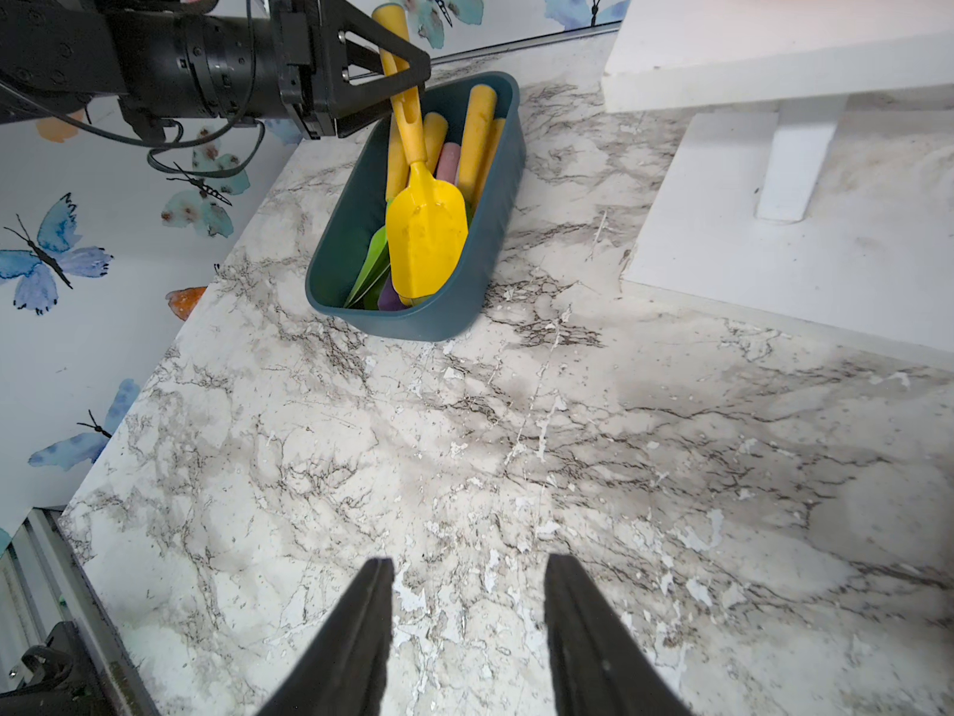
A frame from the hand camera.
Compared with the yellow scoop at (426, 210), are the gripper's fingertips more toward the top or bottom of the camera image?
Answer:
Bottom.
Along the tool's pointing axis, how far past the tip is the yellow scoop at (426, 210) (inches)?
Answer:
11.1 in.
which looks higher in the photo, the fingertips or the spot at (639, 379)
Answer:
The spot at (639, 379).
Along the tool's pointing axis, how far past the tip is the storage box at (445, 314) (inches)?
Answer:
8.6 in.
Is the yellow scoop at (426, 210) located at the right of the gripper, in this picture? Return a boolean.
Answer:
False
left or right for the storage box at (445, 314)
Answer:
Left.
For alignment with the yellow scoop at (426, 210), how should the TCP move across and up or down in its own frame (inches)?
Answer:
Left: 1.1 in and up: 1.6 in.
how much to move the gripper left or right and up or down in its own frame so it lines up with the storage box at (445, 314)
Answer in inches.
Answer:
Left: 0.4 in and down: 0.8 in.
